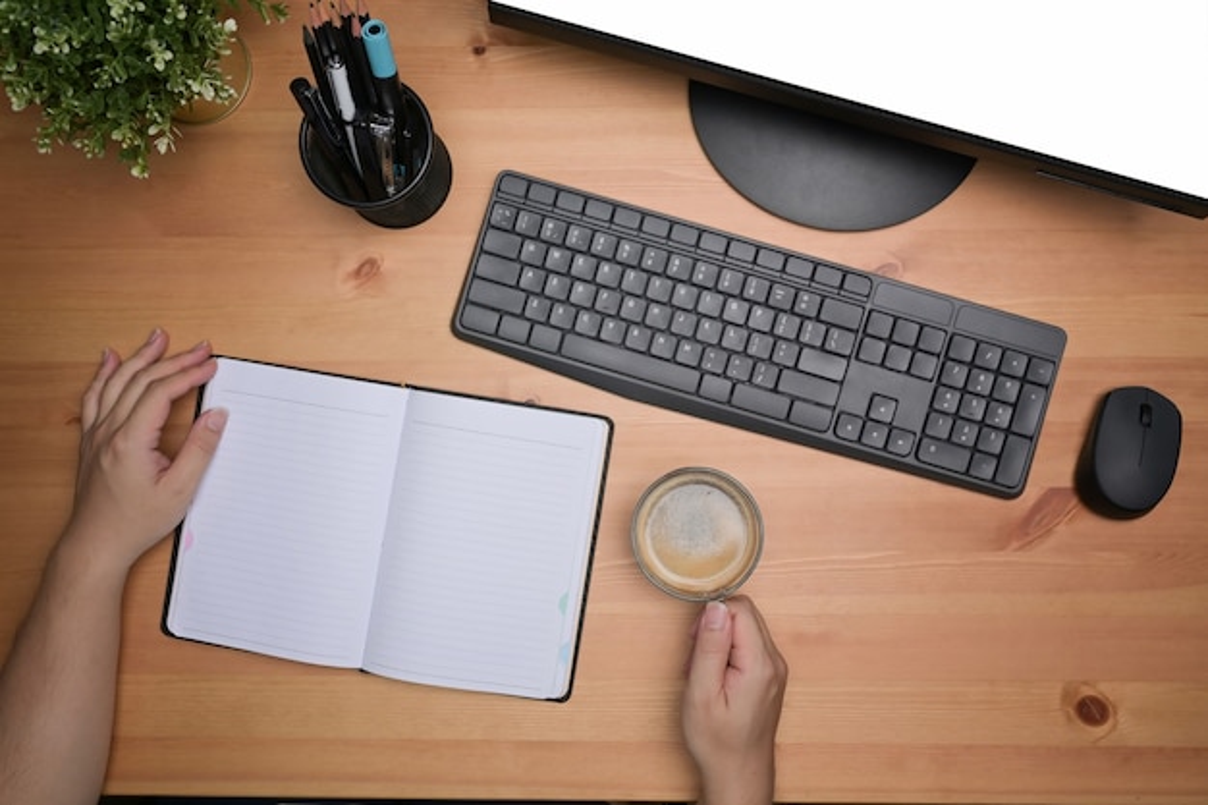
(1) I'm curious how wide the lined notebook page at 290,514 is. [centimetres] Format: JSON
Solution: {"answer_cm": 13.2}
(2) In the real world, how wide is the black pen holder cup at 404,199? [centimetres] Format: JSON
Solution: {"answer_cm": 10.0}
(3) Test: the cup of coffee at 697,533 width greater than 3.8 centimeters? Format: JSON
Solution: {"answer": true}
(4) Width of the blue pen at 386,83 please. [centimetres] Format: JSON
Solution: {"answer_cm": 1.5}
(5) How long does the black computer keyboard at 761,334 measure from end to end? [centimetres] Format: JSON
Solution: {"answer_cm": 41.6}
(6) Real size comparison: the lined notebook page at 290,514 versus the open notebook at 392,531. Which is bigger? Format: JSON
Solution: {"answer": "open notebook"}
